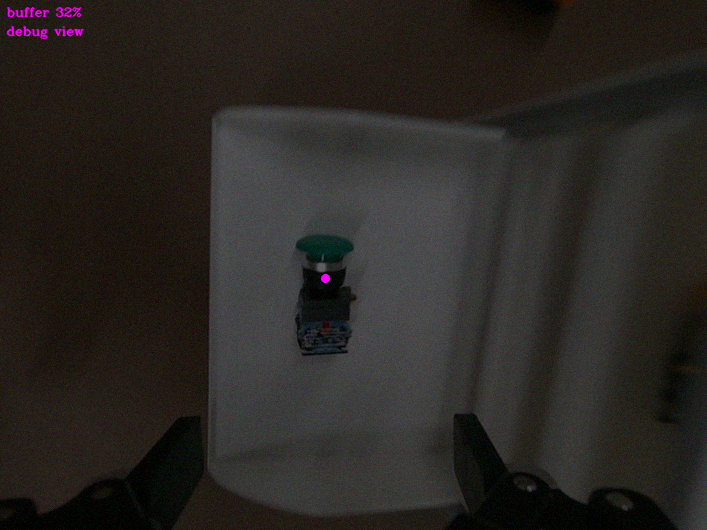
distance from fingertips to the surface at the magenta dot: 0.128 m.
